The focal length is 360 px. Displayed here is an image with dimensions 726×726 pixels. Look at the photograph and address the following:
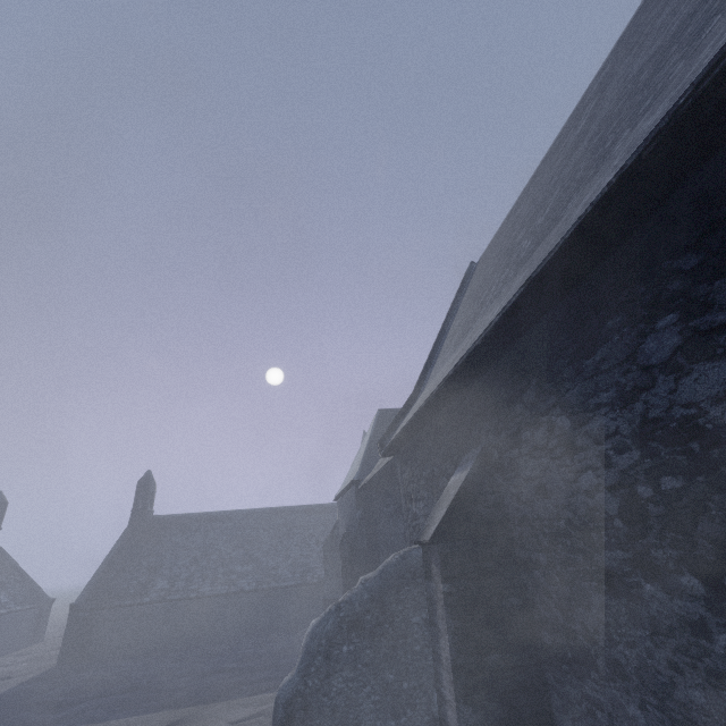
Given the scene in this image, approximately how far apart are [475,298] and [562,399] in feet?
18.2

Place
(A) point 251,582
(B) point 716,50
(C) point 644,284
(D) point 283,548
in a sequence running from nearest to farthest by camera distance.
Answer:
(B) point 716,50
(C) point 644,284
(A) point 251,582
(D) point 283,548

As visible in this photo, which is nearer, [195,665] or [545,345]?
[545,345]

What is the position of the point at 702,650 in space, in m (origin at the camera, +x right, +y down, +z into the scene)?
(2.29, 1.93, 2.44)

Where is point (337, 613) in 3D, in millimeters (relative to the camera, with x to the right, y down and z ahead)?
(-488, 4783, 6941)

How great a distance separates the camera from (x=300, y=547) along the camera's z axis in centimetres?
3039

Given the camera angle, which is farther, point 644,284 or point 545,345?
point 545,345

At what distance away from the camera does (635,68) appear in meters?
4.89

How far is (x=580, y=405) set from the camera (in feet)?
11.4

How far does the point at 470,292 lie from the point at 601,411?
25.8ft

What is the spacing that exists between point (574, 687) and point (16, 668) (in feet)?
115

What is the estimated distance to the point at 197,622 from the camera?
985 inches

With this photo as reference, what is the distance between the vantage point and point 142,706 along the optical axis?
569 inches

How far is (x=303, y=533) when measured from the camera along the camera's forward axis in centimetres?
3200

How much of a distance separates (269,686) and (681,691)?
17961 mm

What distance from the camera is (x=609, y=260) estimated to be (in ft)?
10.3

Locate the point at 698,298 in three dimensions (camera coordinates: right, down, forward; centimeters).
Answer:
(228, -44, 247)

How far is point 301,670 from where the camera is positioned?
6.46 meters

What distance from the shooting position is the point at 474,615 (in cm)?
420

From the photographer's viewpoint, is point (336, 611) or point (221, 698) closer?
point (336, 611)

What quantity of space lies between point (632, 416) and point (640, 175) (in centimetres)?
180

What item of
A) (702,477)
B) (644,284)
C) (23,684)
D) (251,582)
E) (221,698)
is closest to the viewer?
(702,477)

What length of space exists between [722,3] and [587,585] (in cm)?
532
